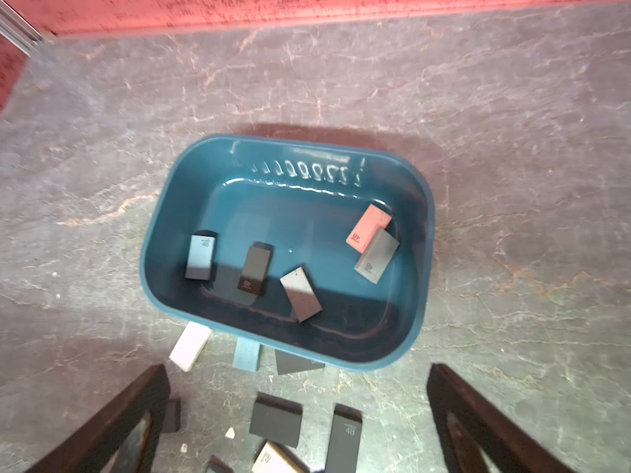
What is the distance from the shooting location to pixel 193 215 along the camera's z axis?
0.943ft

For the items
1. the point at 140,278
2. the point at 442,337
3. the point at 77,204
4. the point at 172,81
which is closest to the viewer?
the point at 140,278

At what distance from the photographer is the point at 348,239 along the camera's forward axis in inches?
10.54

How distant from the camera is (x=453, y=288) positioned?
0.26 metres

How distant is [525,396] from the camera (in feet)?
0.76

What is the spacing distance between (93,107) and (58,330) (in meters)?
0.30

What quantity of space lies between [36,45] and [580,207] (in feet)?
2.72

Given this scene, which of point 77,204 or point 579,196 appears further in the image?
point 77,204

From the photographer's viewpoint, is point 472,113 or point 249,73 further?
point 249,73

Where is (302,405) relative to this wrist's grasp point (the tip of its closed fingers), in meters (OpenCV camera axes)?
(-0.006, 0.097, 0.152)

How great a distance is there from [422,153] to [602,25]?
234mm

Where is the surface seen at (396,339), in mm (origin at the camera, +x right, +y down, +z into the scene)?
(61, 73, 210)

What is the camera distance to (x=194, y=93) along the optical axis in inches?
14.21

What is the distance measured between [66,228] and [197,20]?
359mm

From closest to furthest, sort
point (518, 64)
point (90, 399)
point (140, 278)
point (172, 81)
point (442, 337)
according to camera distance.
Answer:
1. point (140, 278)
2. point (442, 337)
3. point (90, 399)
4. point (518, 64)
5. point (172, 81)

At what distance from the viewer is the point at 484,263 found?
261 millimetres

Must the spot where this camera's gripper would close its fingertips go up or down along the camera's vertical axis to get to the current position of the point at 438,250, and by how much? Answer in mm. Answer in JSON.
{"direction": "up", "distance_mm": 37}

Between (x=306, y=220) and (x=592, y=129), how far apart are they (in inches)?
11.57

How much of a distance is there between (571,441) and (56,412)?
1.578 feet

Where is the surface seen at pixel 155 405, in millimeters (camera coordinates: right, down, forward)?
(-54, 53, 87)

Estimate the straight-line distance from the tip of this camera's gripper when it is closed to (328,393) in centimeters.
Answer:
17.5

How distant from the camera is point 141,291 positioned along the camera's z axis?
0.29 meters

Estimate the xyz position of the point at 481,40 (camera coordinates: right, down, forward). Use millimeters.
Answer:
(194, -215, 322)

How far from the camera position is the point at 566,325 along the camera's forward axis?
241 mm

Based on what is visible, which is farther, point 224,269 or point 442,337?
point 224,269

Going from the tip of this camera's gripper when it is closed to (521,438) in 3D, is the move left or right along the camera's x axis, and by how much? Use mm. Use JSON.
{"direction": "right", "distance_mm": 54}

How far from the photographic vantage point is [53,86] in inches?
16.00
